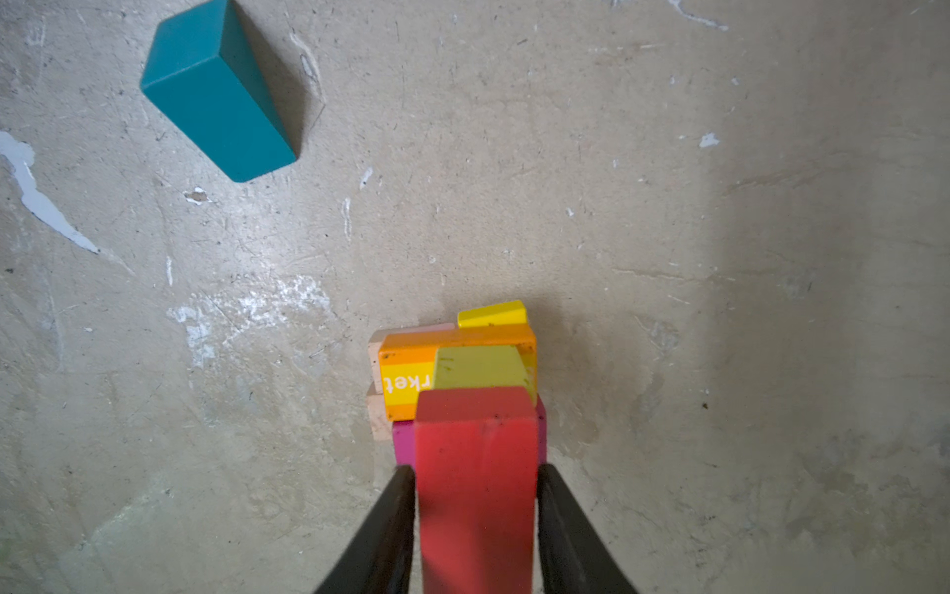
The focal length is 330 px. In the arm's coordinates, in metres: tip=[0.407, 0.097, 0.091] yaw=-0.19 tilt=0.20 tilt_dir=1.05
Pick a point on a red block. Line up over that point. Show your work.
Red block: at (476, 425)
Going straight down, the gripper lands at: (470, 486)
Offset right in the image ≈ 0.001 m
Offset up in the image ≈ 0.027 m
Image right, in the arm's axes = (cos(yaw), sin(yaw)) = (cos(-0.19), sin(-0.19)) = (0.982, -0.189)
Image up, in the arm's axes = (-sin(yaw), cos(yaw)) = (0.189, 0.982)
Move = offset right × image right + offset up × image up = 0.001 × (0.982, -0.189) + 0.027 × (0.189, 0.982) = (0.006, 0.026) m
Goal = tip + move = (0.407, 0.097) + (0.006, 0.026) = (0.413, 0.123) m
Distance to move = √(0.006² + 0.026²) = 0.027 m
Already lined up (within 0.02 m)? 0.027 ≥ 0.02, so no
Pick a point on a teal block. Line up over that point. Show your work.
Teal block: at (203, 81)
Going straight down, the gripper lands at: (470, 486)
Offset right in the image ≈ -0.087 m
Offset up in the image ≈ 0.109 m
Image right, in the arm's axes = (cos(yaw), sin(yaw)) = (cos(-0.19), sin(-0.19)) = (0.982, -0.189)
Image up, in the arm's axes = (-sin(yaw), cos(yaw)) = (0.189, 0.982)
Move = offset right × image right + offset up × image up = -0.087 × (0.982, -0.189) + 0.109 × (0.189, 0.982) = (-0.065, 0.123) m
Goal = tip + move = (0.407, 0.097) + (-0.065, 0.123) = (0.342, 0.220) m
Distance to move = √((-0.065)² + 0.123²) = 0.139 m
Already lined up (within 0.02 m)? 0.139 ≥ 0.02, so no
